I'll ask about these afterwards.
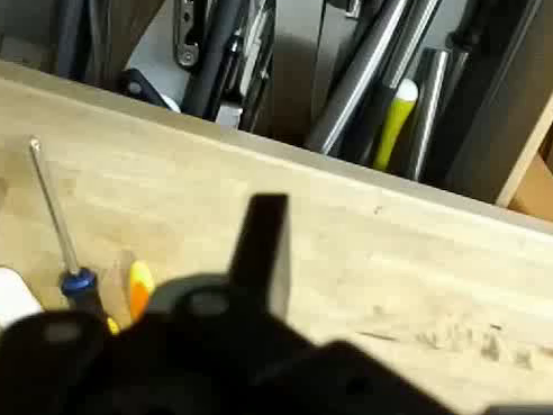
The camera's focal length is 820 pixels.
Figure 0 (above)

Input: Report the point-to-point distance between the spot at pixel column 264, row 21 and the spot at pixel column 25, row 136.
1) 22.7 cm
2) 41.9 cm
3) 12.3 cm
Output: 1
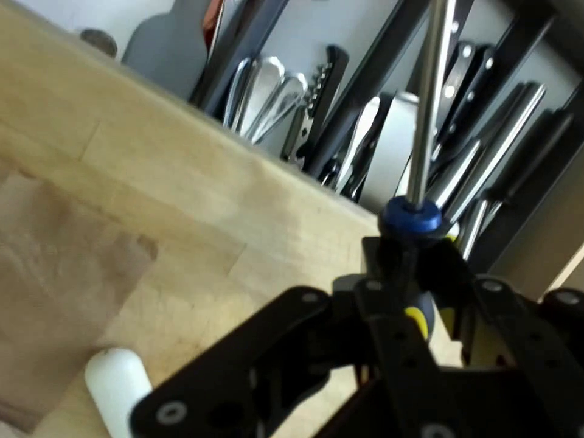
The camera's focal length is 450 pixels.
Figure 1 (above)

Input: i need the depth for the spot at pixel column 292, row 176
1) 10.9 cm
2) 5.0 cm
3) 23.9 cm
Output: 3
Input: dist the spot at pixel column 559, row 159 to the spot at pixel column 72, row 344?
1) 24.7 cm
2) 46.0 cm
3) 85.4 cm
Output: 2
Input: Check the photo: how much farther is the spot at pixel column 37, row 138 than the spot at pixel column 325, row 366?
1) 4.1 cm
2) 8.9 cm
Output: 2
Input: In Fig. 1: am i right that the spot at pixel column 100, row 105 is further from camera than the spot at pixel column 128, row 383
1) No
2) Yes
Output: 1
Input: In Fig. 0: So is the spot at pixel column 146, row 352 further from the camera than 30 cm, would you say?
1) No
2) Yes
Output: 1
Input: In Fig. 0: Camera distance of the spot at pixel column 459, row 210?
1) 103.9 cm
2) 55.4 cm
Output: 2
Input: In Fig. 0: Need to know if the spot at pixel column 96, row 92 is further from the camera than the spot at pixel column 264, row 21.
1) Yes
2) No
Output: 2
